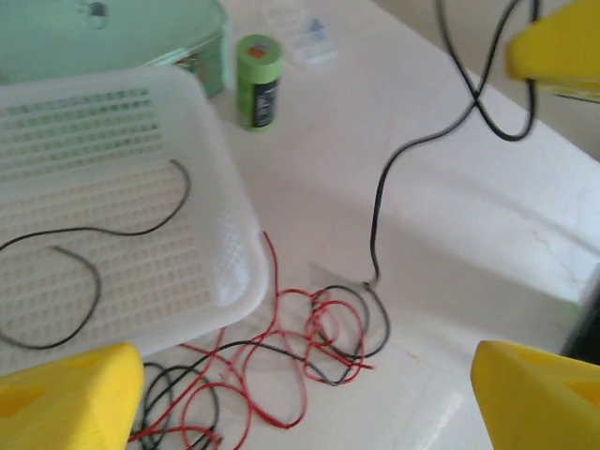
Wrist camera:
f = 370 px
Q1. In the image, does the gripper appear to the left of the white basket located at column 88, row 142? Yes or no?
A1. no

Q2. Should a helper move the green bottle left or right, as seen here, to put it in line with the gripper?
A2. right

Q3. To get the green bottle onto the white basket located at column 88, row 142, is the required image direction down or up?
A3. down

